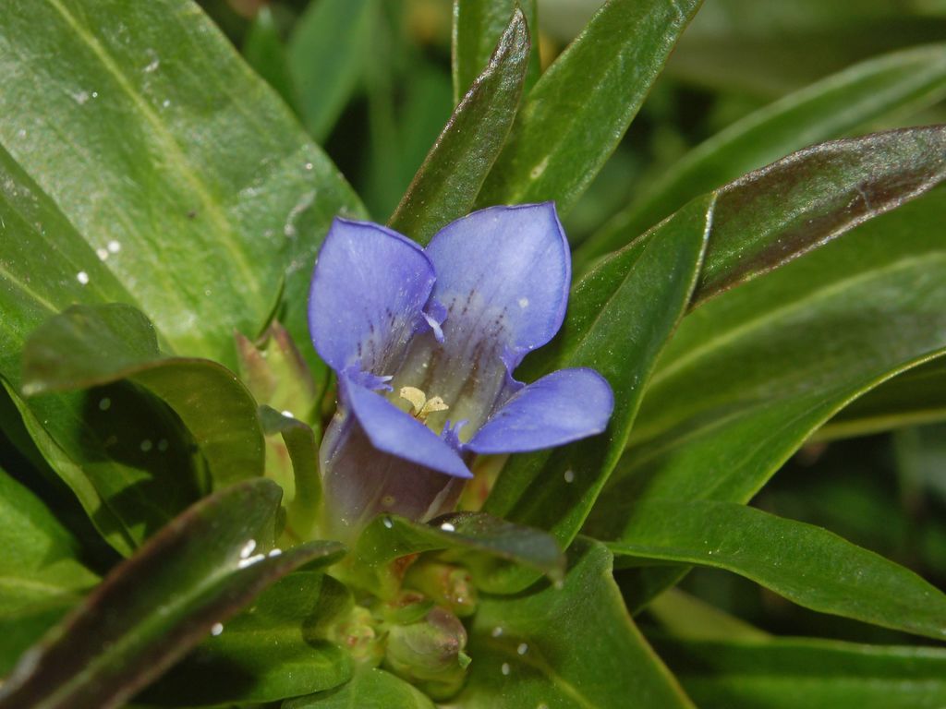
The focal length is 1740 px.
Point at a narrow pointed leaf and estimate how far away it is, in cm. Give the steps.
Location: (612, 354)
Opposite edges: (529, 524), (695, 201)
Size in the image = √((695 - 529)² + (524 - 201)²) = 363 px
Actual size ≈ 2.6 cm
Depth = focal length × actual size / size in the image = 1740 × 2.6 / 363 = 12.5 cm
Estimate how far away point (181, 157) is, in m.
0.145
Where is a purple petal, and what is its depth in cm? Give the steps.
Location: (503, 276)
Opposite edges: (495, 350), (517, 206)
Size in the image = √((517 - 495)² + (350 - 206)²) = 146 px
Actual size ≈ 1.1 cm
Depth = focal length × actual size / size in the image = 1740 × 1.1 / 146 = 13.1 cm
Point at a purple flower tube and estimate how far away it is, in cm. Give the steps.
Location: (442, 358)
Opposite edges: (343, 537), (524, 205)
Size in the image = √((524 - 343)² + (537 - 205)²) = 378 px
Actual size ≈ 2.8 cm
Depth = focal length × actual size / size in the image = 1740 × 2.8 / 378 = 12.9 cm
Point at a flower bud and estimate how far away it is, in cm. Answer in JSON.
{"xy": [430, 653], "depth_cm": 12.9}
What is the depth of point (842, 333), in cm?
15.7
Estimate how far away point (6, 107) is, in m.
0.139
